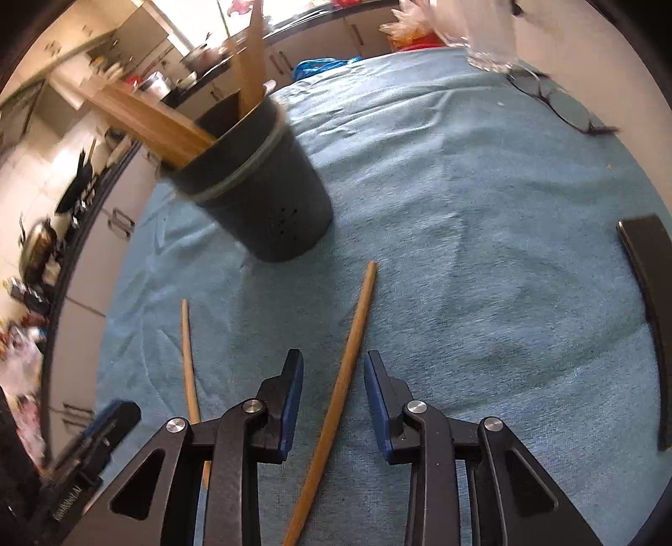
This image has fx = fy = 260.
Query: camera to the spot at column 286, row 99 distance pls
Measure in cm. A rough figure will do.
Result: Maybe 32 centimeters.
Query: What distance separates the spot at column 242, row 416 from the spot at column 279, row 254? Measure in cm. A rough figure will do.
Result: Roughly 12 centimeters in a straight line.
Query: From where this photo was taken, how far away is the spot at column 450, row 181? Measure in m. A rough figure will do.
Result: 0.15 meters from the camera.
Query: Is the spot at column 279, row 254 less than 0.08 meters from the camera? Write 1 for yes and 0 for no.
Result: 0
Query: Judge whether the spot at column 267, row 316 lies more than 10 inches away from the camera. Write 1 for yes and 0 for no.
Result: 0
